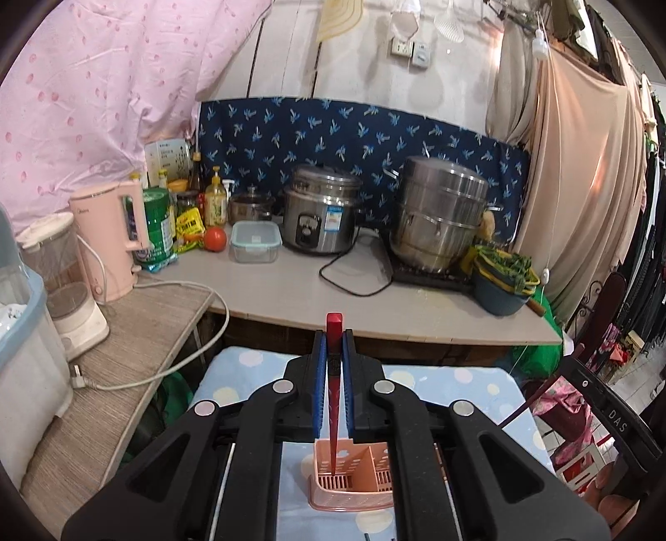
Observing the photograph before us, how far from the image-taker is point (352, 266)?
795 millimetres

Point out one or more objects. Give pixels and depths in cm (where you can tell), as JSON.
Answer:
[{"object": "pink holder", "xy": [354, 482], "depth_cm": 25.1}, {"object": "dotted cloth", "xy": [458, 387], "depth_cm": 45.5}, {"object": "red chopstick", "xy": [334, 395]}, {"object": "bottles", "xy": [215, 202], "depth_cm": 81.9}]

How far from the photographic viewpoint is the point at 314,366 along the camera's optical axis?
9.2cm

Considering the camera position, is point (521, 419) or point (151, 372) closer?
point (151, 372)

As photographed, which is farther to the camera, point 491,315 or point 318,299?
point 491,315

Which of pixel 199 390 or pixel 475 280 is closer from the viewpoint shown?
pixel 199 390

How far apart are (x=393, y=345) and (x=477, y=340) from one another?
0.728 ft

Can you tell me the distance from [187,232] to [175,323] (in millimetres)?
445

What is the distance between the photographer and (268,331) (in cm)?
60.6

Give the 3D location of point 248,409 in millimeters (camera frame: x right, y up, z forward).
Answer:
(-25, -40, 63)

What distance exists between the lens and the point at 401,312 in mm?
624

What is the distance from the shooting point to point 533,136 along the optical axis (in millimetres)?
761

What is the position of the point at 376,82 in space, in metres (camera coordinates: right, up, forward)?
(0.178, 0.797, 0.863)

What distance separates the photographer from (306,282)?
67.7 cm

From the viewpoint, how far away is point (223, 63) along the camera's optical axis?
72.9 centimetres

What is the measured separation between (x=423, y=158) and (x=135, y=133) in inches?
35.76

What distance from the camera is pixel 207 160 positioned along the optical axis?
3.067 ft

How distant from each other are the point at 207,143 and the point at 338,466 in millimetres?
1159
